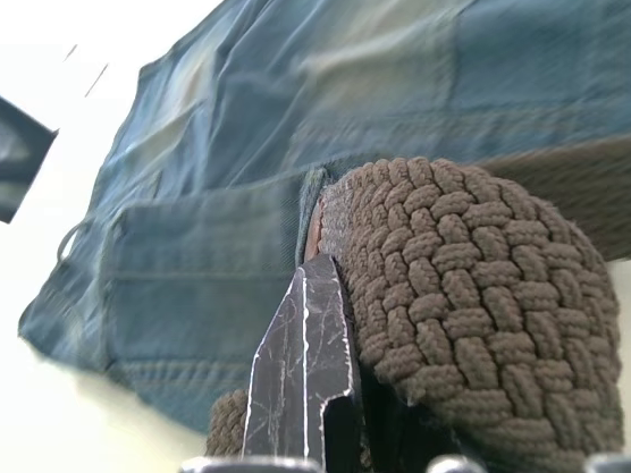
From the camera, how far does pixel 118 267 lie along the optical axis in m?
0.270

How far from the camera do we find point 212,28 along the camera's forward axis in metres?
0.456

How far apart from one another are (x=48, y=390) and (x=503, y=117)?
15.55 inches

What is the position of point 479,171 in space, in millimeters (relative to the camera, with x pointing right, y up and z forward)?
(26, 10, 69)

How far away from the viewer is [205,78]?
374 millimetres

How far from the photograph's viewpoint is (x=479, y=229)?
0.204 ft

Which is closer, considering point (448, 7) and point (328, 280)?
point (328, 280)

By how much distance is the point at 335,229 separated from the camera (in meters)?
0.092

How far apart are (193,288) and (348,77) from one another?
0.141 meters

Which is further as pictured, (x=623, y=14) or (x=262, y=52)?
(x=262, y=52)

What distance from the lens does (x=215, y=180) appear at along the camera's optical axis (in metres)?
0.286

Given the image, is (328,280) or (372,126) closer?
(328,280)

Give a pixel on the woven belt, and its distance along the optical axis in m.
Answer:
[477,295], 0.059 m

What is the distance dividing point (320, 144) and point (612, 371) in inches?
7.50

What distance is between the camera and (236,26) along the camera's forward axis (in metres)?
0.370

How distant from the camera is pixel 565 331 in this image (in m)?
0.059

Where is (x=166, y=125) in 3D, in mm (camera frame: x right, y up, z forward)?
(-141, 105, 420)

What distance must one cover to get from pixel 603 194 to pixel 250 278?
0.146 m
